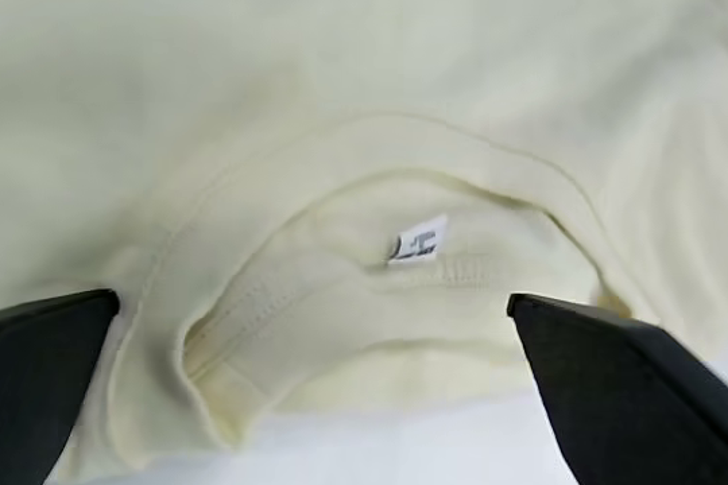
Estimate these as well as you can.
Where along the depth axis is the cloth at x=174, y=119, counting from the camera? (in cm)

approximately 9.9 centimeters

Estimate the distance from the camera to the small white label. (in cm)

approximately 11.8 centimeters

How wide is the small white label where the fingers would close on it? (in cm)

approximately 1.0 centimeters

